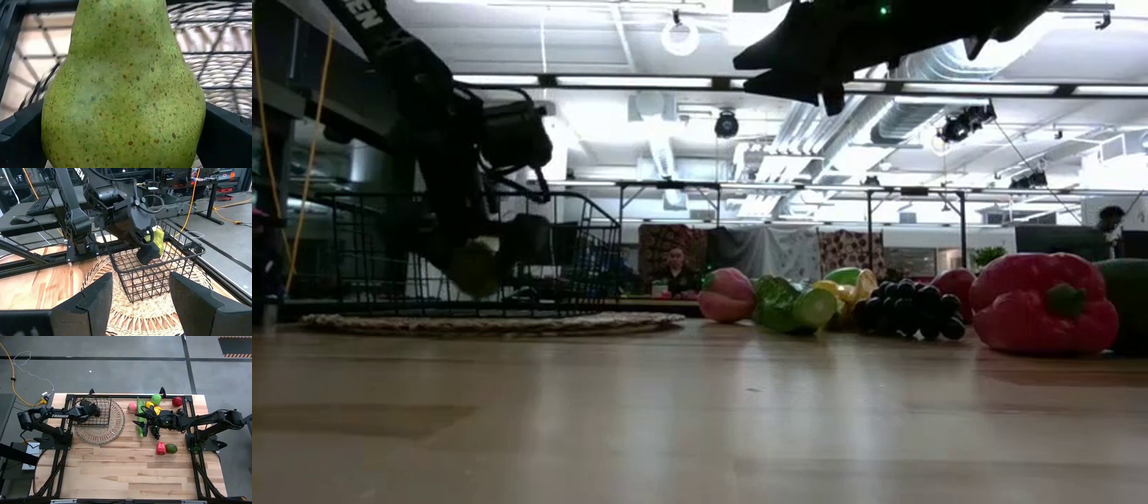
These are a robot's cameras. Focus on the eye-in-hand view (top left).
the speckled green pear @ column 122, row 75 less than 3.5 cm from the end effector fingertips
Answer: No.
